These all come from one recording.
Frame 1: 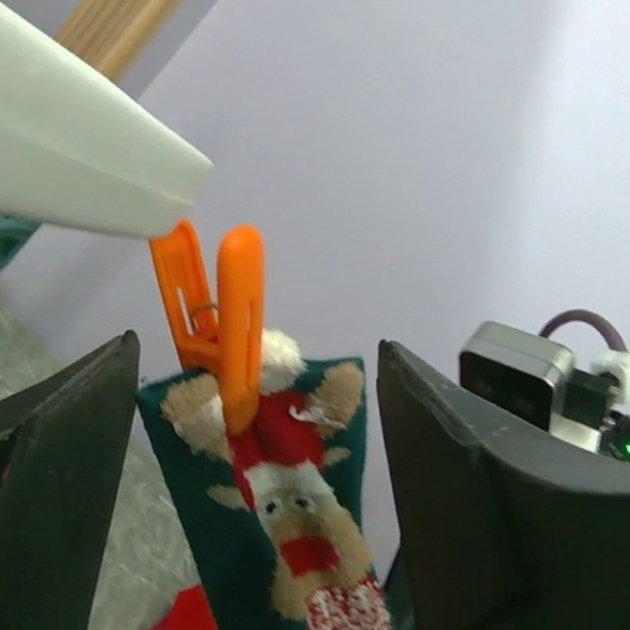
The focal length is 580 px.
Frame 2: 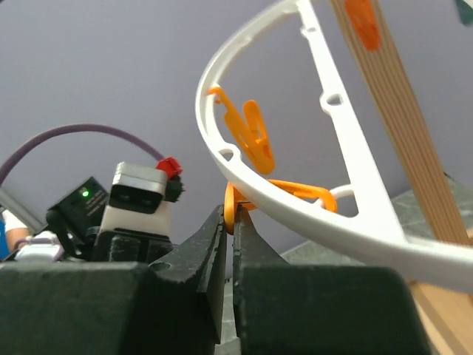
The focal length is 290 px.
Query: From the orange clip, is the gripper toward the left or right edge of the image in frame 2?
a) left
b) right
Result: a
